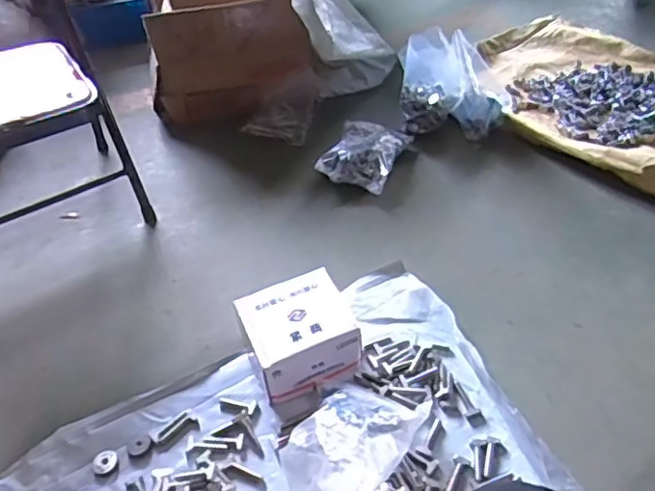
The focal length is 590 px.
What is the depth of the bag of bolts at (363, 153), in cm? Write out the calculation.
Edges: (378, 123), (342, 184)
True size ≈ 14.5 cm
Size in pixels = √((378 − 342)² + (184 − 123)²) = 71 px
Depth = focal length × true size / size in pixels = 590 × 14.5 / 71 = 120.5 cm
